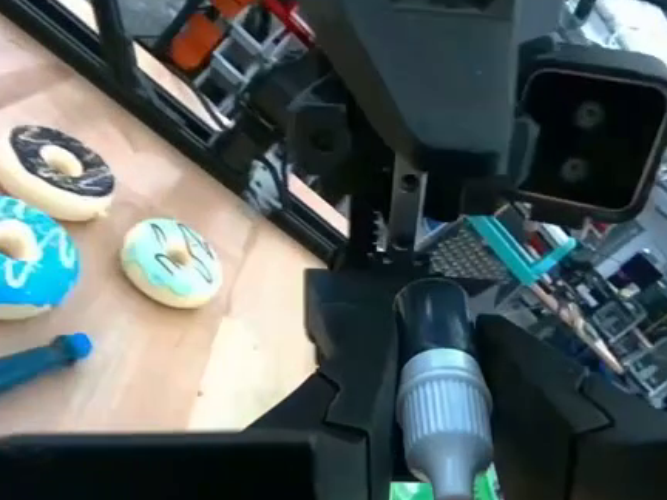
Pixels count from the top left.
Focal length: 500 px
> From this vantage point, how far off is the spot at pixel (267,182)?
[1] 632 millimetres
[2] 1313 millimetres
[1] 632 millimetres
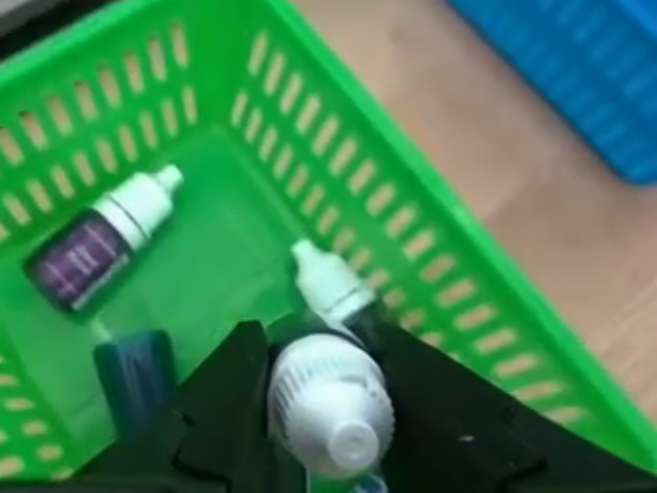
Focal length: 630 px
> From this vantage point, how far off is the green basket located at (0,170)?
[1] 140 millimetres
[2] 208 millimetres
[1] 140 millimetres
